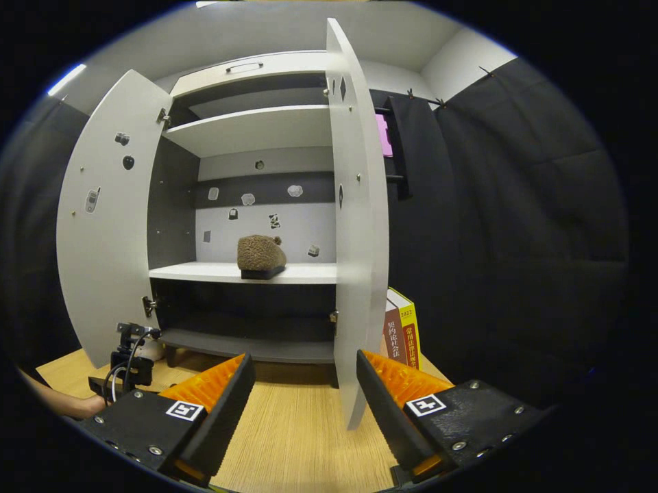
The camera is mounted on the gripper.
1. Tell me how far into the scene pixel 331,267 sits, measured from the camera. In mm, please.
Roughly 590 millimeters
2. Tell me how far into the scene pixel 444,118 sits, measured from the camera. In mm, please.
Roughly 885 millimeters
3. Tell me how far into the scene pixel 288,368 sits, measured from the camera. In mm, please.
Roughly 517 millimeters
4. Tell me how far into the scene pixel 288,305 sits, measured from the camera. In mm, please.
Roughly 684 millimeters
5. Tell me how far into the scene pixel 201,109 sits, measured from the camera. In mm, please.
Roughly 524 millimeters
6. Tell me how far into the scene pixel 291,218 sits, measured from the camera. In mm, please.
Roughly 711 millimeters
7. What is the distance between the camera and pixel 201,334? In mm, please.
Roughly 455 millimeters
